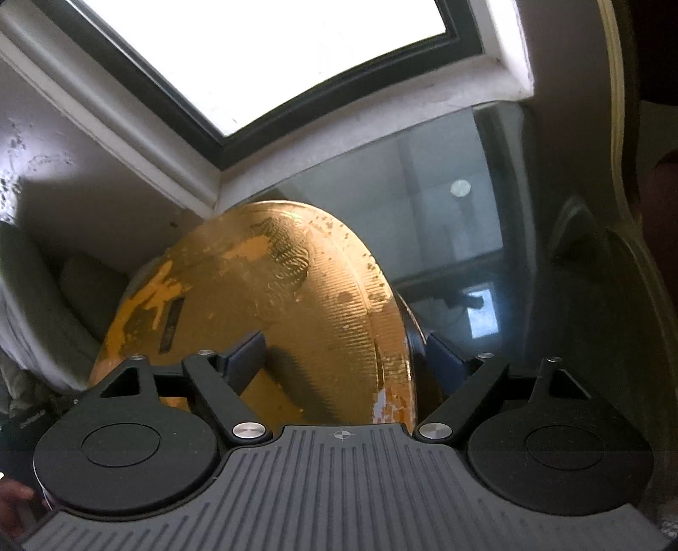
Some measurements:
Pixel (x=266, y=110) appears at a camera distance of 43.2 centimetres.
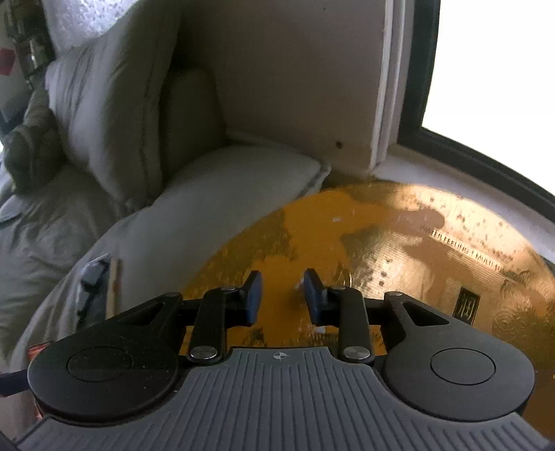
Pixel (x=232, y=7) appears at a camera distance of 31.3 centimetres.
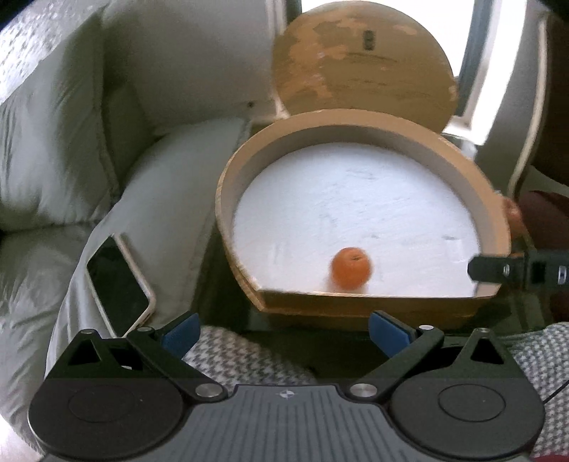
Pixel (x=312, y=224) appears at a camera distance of 33.1 centimetres.
